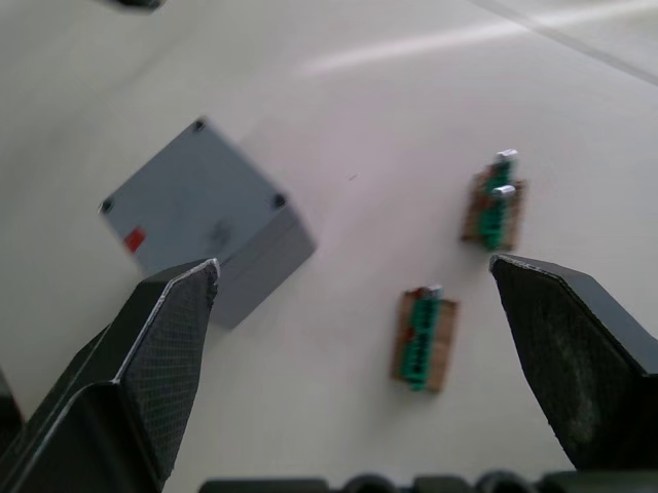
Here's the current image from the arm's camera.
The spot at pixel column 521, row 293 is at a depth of 88 millimetres.
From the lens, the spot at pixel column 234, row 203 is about 183 millimetres away.
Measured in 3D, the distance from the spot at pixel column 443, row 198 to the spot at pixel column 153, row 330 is 182 millimetres.
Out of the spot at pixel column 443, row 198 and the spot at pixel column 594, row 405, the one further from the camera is the spot at pixel column 443, row 198.
